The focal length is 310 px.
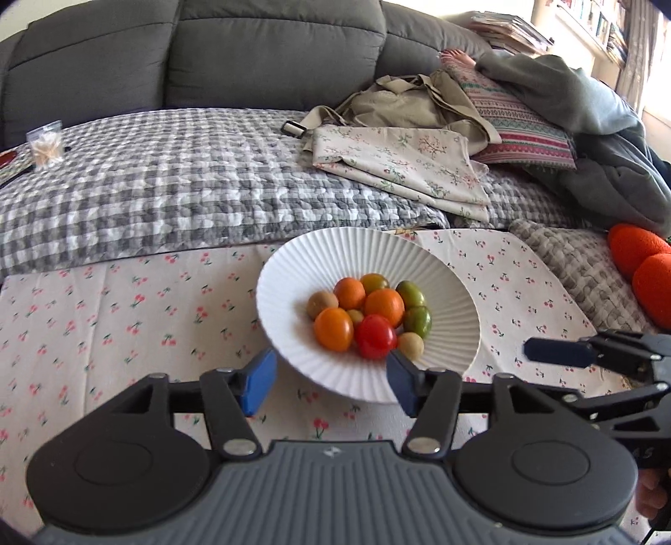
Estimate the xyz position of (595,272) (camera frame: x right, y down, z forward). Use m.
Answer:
(0.416, -0.015, 0.361)

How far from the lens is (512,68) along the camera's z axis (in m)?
0.536

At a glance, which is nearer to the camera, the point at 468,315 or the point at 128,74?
the point at 468,315

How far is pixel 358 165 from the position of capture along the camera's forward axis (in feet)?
1.392

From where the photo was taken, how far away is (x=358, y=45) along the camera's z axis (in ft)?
2.221

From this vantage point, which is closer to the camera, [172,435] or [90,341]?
[172,435]

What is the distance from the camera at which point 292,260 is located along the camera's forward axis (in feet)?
1.026

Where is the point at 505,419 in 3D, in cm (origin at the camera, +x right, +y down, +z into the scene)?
(4.3, 3.4, 6.3)

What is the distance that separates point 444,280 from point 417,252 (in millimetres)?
47

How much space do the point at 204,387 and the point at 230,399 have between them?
11mm

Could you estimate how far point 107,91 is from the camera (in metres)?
0.532

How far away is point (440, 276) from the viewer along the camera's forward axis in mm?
331

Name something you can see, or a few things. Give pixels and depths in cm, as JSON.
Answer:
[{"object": "grey sofa", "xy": [252, 55], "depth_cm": 61.6}, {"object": "cherry-print cloth", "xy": [105, 319], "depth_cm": 25.6}, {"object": "red tomato", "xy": [376, 336], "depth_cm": 25.2}, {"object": "checked blanket", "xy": [168, 189], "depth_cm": 33.9}, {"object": "white ribbed bowl", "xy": [294, 273], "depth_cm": 30.6}]

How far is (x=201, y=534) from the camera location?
3.5cm

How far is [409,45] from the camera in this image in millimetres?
734

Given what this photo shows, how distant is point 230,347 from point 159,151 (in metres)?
0.338

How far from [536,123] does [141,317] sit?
830 mm

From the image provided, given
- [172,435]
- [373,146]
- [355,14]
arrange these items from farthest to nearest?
1. [355,14]
2. [373,146]
3. [172,435]
